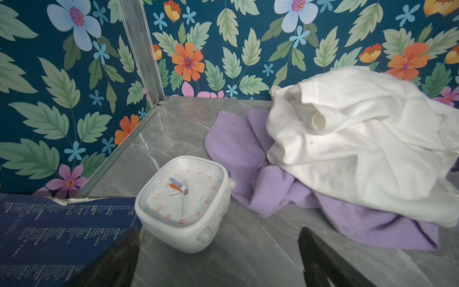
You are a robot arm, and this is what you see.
Planning a pinch grasp on the white square clock at (182,200): how wide is it?
(A) 43.3 cm
(B) 9.6 cm
(C) 20.4 cm
(D) 92.2 cm
(B) 9.6 cm
What's the distance from my viewpoint to the white garment at (367,140)?
(A) 16.6 cm
(B) 8.4 cm
(C) 64.4 cm
(D) 32.7 cm
(A) 16.6 cm
Report the depth value at the pale lavender garment at (239,141).
(A) 29.6 cm
(B) 55.8 cm
(A) 29.6 cm
